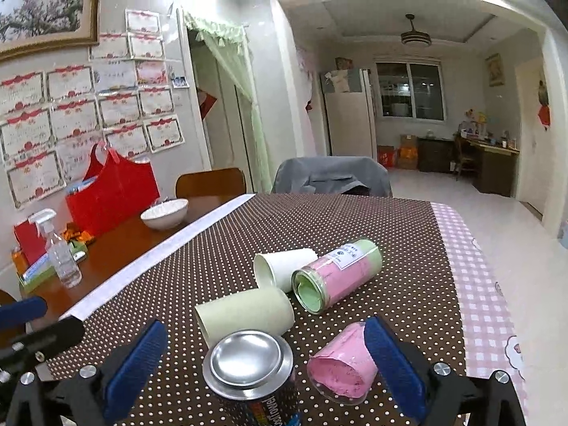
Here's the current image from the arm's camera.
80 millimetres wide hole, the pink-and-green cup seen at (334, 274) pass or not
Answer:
Yes
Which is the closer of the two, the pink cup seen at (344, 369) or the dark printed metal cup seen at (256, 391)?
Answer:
The dark printed metal cup
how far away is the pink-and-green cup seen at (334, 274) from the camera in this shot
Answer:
313 millimetres
